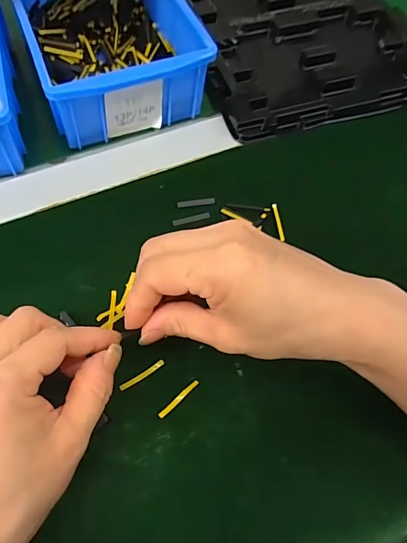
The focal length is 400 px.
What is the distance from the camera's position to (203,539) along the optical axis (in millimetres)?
214

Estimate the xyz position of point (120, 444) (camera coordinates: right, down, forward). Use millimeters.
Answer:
(-52, 107, 236)

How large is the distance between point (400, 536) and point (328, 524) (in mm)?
41

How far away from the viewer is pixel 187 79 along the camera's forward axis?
33.9cm

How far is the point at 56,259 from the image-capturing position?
0.295 metres

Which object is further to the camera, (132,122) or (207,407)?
(132,122)

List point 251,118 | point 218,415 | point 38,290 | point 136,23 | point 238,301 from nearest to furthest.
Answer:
point 238,301, point 218,415, point 38,290, point 251,118, point 136,23

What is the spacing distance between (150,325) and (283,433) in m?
0.111

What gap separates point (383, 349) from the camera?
0.196 m

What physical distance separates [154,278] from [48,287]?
0.410 feet

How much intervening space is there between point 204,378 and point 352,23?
41.7cm

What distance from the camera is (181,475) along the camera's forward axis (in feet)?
0.755

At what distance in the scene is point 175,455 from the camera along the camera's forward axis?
235mm

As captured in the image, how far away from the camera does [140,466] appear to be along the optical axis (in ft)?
0.756

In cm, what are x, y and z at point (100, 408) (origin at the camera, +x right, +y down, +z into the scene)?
(-5.2, 6.9, 19.3)

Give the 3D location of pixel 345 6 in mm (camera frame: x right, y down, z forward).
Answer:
(142, -268, 456)

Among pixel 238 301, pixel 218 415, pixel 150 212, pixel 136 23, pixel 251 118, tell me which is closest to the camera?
pixel 238 301

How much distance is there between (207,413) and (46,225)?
0.187 meters

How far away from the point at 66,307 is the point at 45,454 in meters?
0.124

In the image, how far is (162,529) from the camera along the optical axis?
213 mm

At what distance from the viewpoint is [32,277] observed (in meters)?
0.284

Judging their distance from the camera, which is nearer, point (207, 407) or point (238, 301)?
point (238, 301)

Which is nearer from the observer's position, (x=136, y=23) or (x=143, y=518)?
(x=143, y=518)
